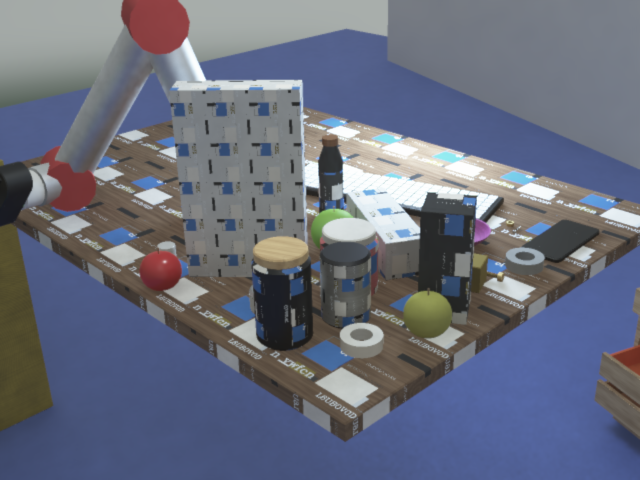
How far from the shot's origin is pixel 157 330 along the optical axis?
9.616 ft

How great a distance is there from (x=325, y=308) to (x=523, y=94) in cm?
406.3

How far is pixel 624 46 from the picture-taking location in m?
4.14

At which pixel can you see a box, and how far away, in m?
(238, 169), 1.264 m

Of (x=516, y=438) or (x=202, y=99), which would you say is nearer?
(x=202, y=99)

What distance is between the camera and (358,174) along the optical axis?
1.70m

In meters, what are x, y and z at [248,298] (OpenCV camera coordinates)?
(-0.112, 0.092, 1.285)

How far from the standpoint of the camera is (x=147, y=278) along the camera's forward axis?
50.45 inches

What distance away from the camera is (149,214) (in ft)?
5.20

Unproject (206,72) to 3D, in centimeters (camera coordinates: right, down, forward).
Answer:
(-85.4, -126.0, 617.8)

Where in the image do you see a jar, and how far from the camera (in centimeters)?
(282, 293), 110.4 centimeters

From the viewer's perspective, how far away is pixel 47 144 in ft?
15.68

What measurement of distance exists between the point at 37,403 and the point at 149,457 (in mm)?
432

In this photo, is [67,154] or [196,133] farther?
[67,154]

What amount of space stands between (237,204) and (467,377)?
155.5 cm

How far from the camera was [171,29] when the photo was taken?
4.311ft

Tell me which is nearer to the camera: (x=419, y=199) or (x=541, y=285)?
(x=541, y=285)

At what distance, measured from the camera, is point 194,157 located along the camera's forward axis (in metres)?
1.26

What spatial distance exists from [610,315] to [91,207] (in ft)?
6.66
